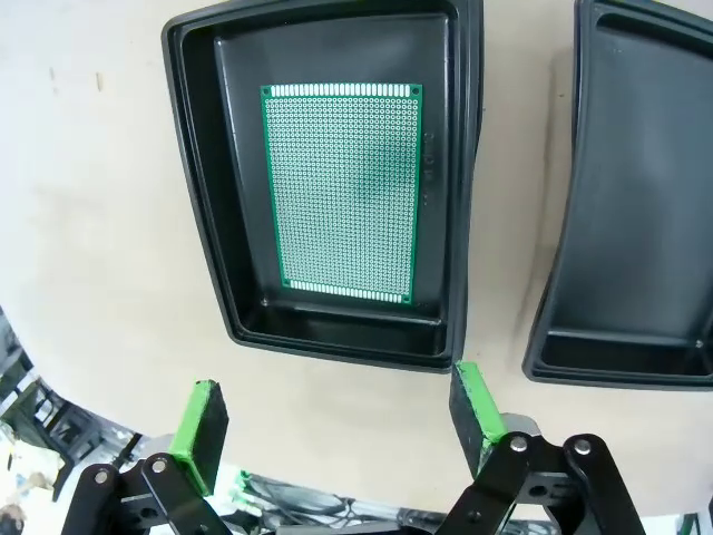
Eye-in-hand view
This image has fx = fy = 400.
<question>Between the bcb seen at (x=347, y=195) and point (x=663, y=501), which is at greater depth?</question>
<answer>The more distant is point (x=663, y=501).</answer>
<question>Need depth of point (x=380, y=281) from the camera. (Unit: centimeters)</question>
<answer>It's roughly 22.6 cm from the lens.</answer>
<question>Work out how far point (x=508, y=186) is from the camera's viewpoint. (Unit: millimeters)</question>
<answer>Roughly 180 mm from the viewpoint.</answer>
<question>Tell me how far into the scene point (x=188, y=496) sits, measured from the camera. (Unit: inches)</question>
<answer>Close to 3.2 in.</answer>
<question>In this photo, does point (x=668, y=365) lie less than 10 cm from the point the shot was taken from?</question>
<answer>No.</answer>
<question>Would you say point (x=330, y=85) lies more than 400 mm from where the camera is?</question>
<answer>No.</answer>
